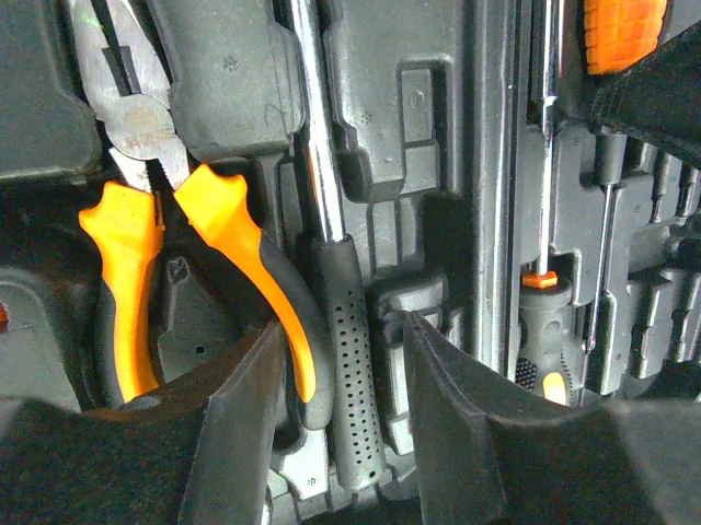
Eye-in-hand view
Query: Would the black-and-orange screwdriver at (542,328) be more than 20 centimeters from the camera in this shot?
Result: Nope.
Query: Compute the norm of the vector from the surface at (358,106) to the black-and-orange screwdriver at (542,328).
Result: 11.3 centimeters.
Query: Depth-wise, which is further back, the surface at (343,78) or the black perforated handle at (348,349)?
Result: The black perforated handle at (348,349).
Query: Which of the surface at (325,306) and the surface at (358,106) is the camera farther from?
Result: The surface at (325,306).
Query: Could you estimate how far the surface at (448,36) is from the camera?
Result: 12.3 centimeters.
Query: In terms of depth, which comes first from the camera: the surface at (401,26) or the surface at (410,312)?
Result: The surface at (401,26).
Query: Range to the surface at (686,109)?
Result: 13.1 centimeters.
